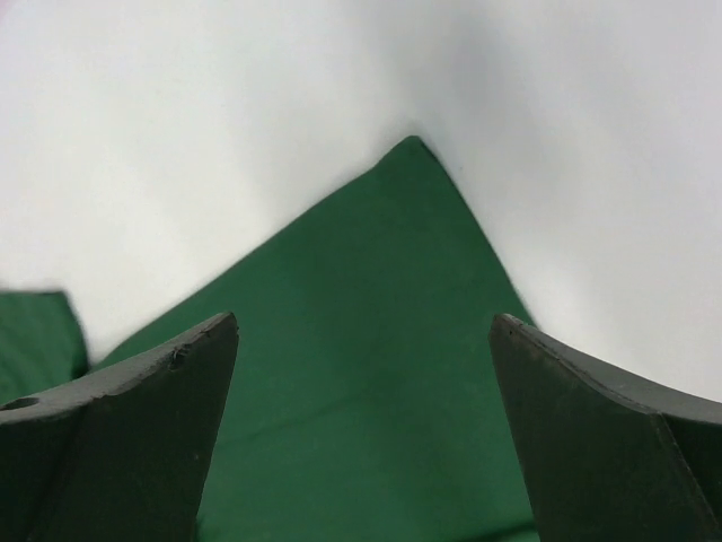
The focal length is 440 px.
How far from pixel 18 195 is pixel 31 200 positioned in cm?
1.7

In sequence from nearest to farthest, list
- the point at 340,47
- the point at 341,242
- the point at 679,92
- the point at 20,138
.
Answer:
the point at 679,92
the point at 340,47
the point at 341,242
the point at 20,138

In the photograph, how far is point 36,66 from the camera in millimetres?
345

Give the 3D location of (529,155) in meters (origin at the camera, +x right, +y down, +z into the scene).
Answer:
(0.084, -0.061, 0.227)

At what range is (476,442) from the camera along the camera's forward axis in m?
0.280

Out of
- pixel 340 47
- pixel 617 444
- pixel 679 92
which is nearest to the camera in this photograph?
pixel 617 444

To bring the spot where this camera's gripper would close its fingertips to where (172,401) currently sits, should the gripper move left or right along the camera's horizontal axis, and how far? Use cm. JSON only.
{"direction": "left", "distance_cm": 4.4}

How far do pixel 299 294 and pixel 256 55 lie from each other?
0.151 metres

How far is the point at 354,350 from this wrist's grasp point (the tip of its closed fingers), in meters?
0.148

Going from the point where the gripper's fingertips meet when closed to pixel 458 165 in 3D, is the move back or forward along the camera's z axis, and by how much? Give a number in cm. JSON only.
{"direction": "forward", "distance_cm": 9.2}

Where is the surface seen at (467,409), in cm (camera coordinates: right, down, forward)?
(6.4, 8.5, 27.6)

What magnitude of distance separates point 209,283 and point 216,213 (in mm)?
54

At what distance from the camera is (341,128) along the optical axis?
25.9 cm

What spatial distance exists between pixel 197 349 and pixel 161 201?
24.9cm

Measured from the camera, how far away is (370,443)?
31.0cm

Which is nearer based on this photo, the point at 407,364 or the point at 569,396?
the point at 569,396

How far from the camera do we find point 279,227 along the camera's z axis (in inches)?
11.54

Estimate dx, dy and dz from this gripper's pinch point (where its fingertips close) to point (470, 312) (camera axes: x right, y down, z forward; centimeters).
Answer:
(6.3, 0.6, 10.9)

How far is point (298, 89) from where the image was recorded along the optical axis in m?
0.263

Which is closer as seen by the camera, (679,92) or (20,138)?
(679,92)

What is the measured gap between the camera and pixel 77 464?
6.9 centimetres

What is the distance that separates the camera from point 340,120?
258mm

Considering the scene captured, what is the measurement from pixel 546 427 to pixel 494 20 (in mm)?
197

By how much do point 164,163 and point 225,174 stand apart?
0.055m

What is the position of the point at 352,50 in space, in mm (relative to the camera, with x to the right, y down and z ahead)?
(-8, -124, 244)

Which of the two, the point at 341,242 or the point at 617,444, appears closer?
the point at 617,444

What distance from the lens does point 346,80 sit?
250 millimetres
